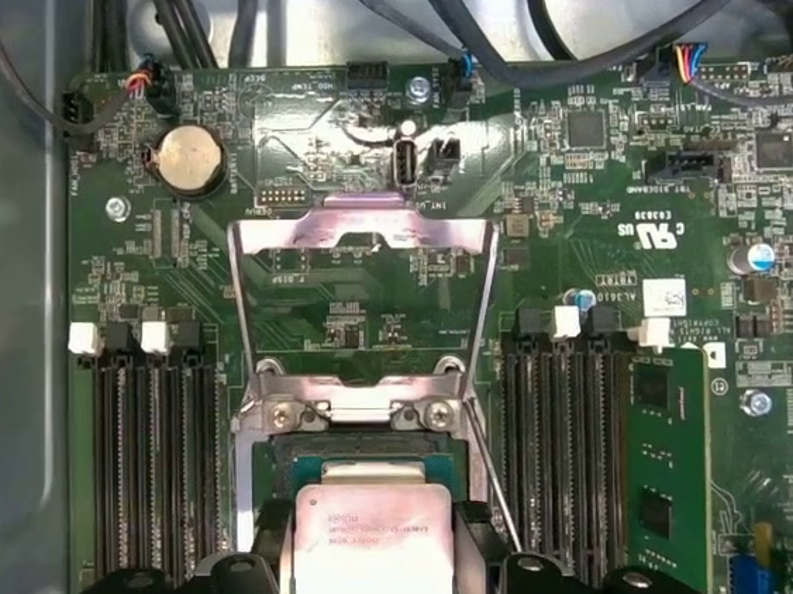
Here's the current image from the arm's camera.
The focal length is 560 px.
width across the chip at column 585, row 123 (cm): 1.1
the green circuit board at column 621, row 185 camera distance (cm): 17.2
